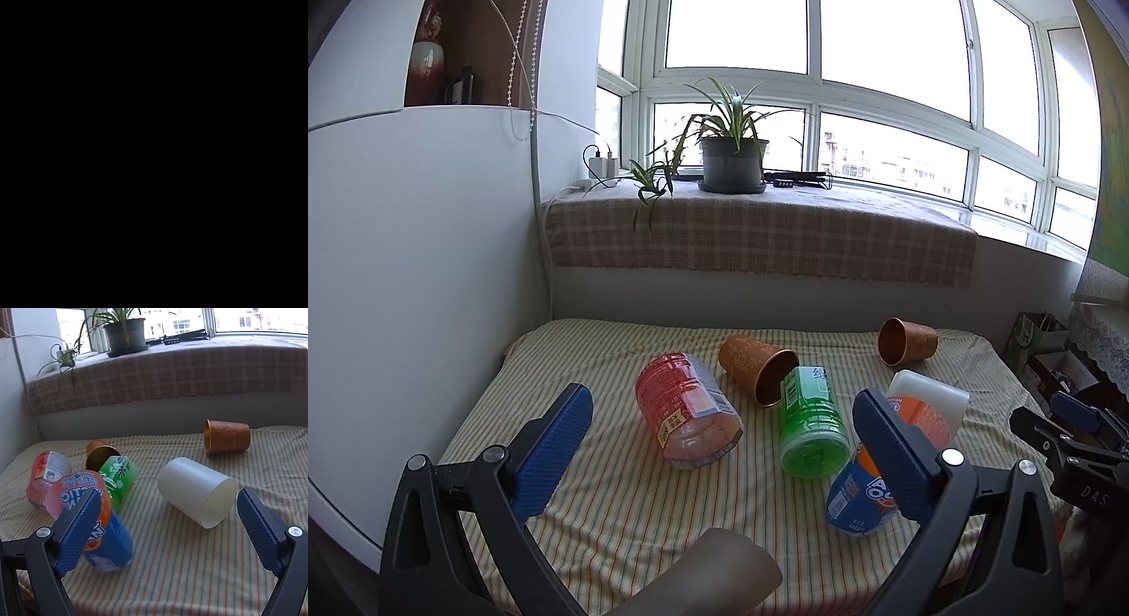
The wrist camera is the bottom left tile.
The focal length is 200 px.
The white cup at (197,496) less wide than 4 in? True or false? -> True
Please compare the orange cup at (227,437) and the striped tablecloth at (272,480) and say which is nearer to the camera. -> The striped tablecloth
